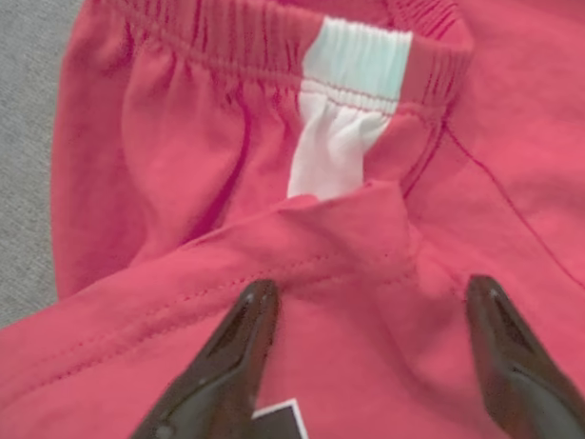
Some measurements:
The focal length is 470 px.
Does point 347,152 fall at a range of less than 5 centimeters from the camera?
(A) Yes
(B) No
(B)
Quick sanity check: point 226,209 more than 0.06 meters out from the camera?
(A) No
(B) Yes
(B)
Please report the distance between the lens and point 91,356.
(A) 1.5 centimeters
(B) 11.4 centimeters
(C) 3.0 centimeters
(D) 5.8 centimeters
(B)
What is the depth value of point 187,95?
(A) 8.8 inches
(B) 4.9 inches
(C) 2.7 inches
(B)
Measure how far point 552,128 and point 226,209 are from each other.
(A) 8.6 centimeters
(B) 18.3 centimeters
(A)
